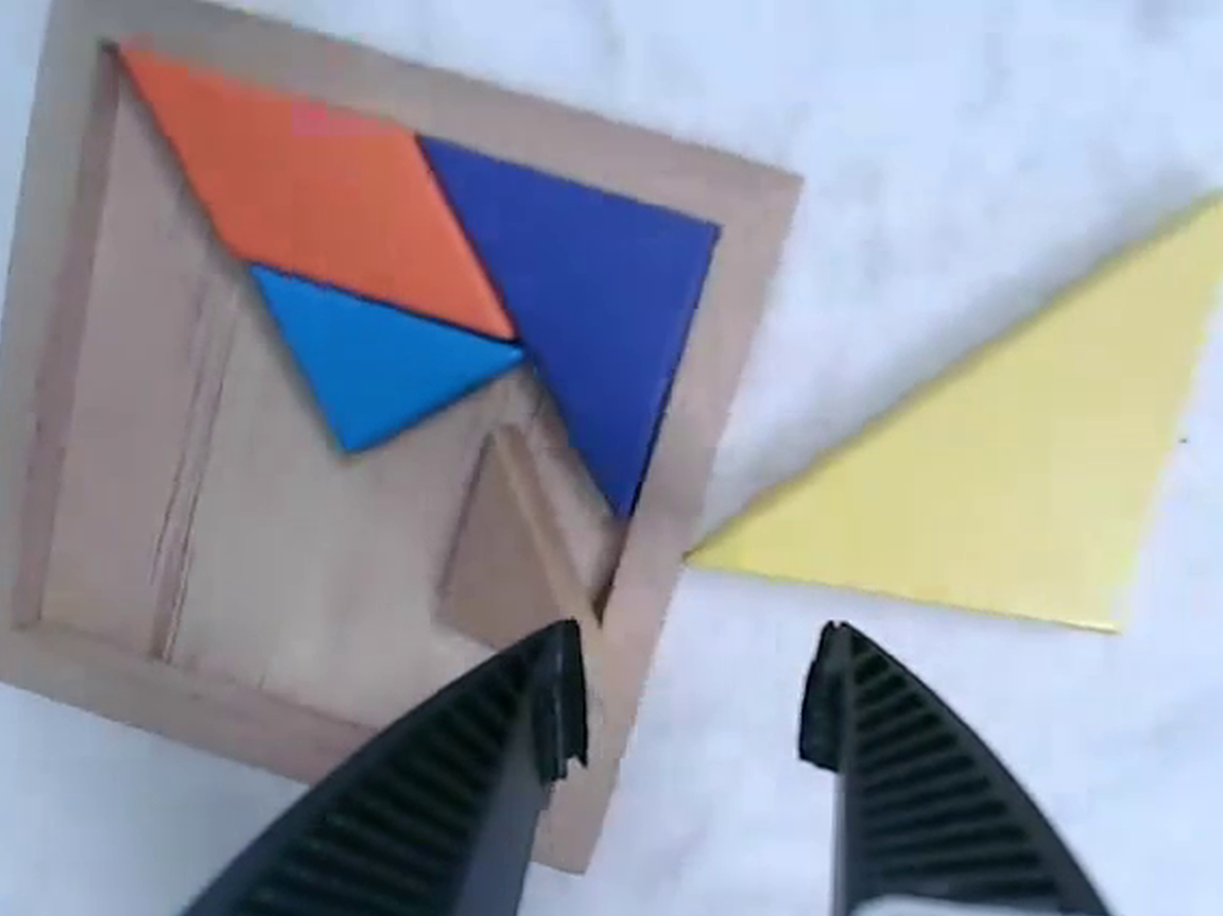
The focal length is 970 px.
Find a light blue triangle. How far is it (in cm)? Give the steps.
Location: (381, 357)
Edge pixels: (343, 450), (388, 307)
Size in the image = sqrt((388 - 343)^2 + (450 - 307)^2) = 150 px
Physical size ≈ 2.5 cm
Depth = focal length * physical size / size in the image = 970 * 2.5 / 150 = 16.2 cm
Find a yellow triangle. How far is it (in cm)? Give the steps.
Location: (1003, 472)
Edge pixels: (959, 361), (1127, 605)
Size in the image = sqrt((1127 - 959)^2 + (605 - 361)^2) = 296 px
Physical size ≈ 4.6 cm
Depth = focal length * physical size / size in the image = 970 * 4.6 / 296 = 15.1 cm
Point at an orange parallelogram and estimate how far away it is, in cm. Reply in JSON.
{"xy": [314, 189], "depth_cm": 15.2}
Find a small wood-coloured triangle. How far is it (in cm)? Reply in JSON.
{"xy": [513, 556], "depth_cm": 16.7}
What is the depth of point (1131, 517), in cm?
15.0
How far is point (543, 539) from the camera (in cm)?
16.5
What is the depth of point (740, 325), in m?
0.149
